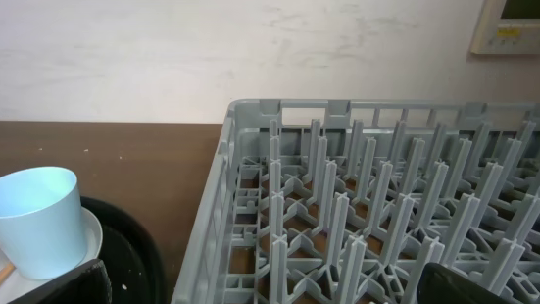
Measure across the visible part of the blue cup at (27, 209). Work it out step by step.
Real size: about 10.0 cm
Opposite edges: (21, 171), (38, 278)
Apparent size = sqrt((38 - 21)^2 + (278 - 171)^2) = 108 px
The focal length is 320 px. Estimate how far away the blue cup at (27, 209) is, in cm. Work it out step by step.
Distance from the camera = focal length * real size / apparent size = 320 * 10.0 / 108 = 29.6 cm
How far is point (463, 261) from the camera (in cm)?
29.7
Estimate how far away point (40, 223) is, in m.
0.254
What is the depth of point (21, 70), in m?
0.598
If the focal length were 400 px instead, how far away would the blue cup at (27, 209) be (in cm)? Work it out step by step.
Distance from the camera = focal length * real size / apparent size = 400 * 10.0 / 108 = 37.0 cm
